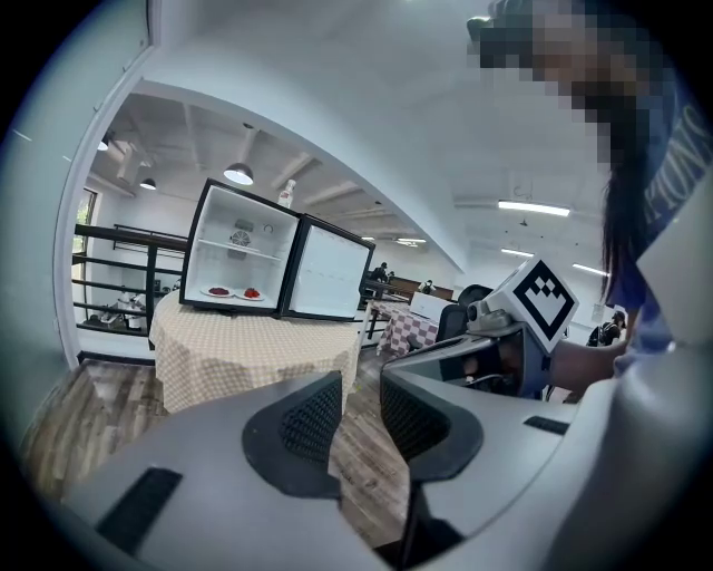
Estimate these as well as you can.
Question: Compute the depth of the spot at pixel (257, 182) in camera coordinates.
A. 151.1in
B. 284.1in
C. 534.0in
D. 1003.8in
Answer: A.

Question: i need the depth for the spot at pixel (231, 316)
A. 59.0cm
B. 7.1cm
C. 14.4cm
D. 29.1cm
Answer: A.

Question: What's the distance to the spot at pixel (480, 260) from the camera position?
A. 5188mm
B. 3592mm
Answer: A.

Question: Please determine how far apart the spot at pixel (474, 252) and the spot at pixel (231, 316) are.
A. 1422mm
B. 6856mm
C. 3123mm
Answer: B.

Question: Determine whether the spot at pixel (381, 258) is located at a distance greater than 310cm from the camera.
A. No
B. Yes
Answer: B.

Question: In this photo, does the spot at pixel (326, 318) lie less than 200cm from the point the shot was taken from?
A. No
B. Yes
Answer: B.

